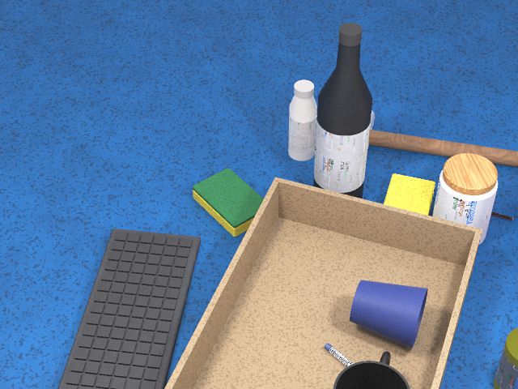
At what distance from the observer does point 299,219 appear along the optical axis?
1.38 m

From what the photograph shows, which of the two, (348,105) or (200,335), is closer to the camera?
(200,335)

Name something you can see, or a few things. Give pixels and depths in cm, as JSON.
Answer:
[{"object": "cup", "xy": [389, 309], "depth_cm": 118.4}, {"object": "mug", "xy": [371, 375], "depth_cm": 113.3}]

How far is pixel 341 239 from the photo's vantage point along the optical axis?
4.472 ft

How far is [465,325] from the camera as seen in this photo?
1254 mm

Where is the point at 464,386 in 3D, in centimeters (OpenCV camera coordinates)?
(25.9, 24.2, 118.5)

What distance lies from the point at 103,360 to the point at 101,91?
579 millimetres

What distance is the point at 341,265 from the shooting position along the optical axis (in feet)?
4.35

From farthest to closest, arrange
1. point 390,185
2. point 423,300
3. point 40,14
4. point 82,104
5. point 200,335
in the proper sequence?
point 40,14
point 82,104
point 390,185
point 423,300
point 200,335

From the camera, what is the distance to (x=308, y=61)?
1.68 m

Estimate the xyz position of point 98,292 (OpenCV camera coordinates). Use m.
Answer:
(-0.218, 0.134, 1.273)

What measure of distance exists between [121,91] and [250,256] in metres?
0.47

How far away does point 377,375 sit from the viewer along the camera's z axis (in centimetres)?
113.0

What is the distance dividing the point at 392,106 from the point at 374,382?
23.26 inches

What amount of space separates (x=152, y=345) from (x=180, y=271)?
0.421 feet

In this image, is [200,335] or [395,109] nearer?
[200,335]

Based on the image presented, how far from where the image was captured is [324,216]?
53.55 inches

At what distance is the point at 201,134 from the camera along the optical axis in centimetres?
153.6
